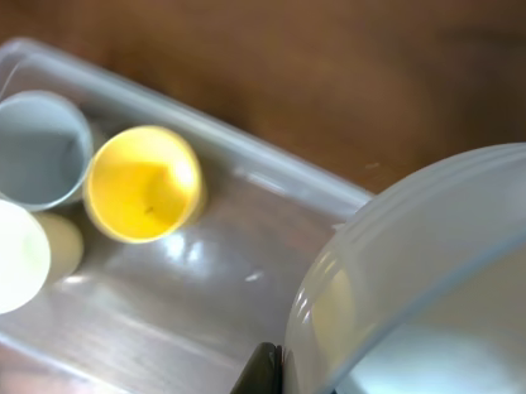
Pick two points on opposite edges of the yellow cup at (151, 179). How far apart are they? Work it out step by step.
Actual size ≈ 7.7 cm
Endpoints: (89, 211), (195, 158)
Apparent size = √((195 - 89)² + (211 - 158)²) = 119 px
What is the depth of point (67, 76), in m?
0.357
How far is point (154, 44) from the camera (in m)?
0.360
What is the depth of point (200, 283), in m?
0.366
